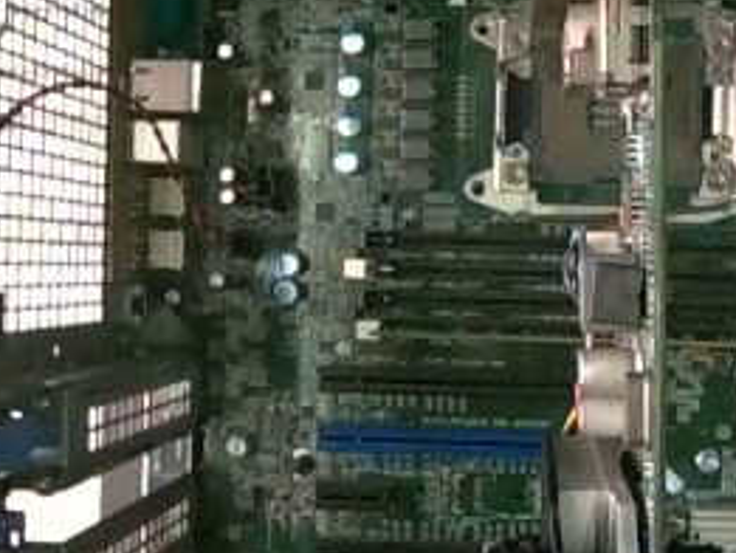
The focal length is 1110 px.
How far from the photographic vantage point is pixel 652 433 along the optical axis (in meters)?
0.144

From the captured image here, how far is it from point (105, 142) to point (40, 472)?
116mm

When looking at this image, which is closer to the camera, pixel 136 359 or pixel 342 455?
pixel 136 359

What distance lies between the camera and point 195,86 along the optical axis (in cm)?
37.4

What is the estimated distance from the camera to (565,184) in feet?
1.244

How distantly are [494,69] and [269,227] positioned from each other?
0.097 metres

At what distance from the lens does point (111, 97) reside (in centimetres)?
36.9

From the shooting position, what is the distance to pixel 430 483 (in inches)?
15.40

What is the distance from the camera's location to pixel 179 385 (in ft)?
1.252

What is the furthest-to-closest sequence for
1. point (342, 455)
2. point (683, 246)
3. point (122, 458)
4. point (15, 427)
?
point (342, 455), point (683, 246), point (122, 458), point (15, 427)

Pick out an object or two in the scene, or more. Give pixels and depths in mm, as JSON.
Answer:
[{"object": "gpu", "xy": [602, 520], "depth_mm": 142}]

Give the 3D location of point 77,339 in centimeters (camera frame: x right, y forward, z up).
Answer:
(-8.5, 34.6, -1.9)

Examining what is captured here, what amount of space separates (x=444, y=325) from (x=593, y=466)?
0.783 ft

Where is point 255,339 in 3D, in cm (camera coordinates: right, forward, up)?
(-3.8, 40.2, -2.2)

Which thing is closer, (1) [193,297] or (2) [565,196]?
(2) [565,196]

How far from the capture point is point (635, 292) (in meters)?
0.147

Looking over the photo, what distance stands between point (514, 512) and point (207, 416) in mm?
114

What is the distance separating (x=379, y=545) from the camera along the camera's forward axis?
1.290 ft
